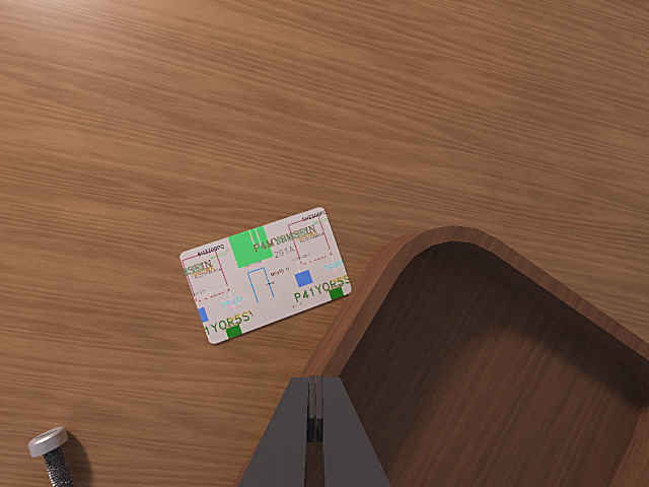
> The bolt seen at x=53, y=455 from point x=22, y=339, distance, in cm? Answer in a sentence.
Measured point to point, the bolt seen at x=53, y=455 and point x=22, y=339 are 6.0 centimetres apart.
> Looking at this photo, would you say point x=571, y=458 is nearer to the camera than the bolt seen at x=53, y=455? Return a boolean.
False
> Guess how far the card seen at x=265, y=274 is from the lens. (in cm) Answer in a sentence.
Measured from the camera, the card seen at x=265, y=274 is 20.9 centimetres away.
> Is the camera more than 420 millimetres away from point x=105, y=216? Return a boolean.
False
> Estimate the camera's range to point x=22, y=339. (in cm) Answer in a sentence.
The distance between the lens and point x=22, y=339 is 18.9 centimetres.
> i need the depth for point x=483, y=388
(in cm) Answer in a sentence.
Point x=483, y=388 lies at roughly 22.3 centimetres from the camera.
